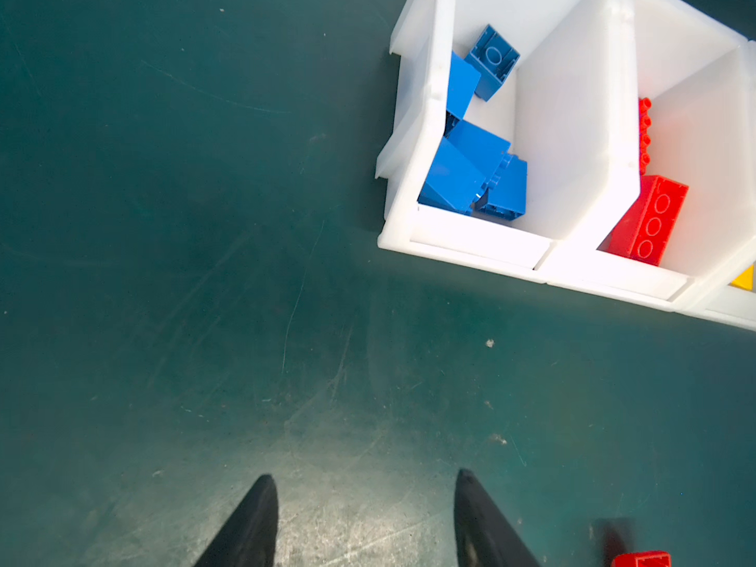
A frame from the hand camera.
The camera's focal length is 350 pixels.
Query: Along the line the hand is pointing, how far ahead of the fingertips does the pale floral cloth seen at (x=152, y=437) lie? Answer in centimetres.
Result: I can't see the pale floral cloth here.
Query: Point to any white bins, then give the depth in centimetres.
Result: (x=476, y=246), 20.2 centimeters
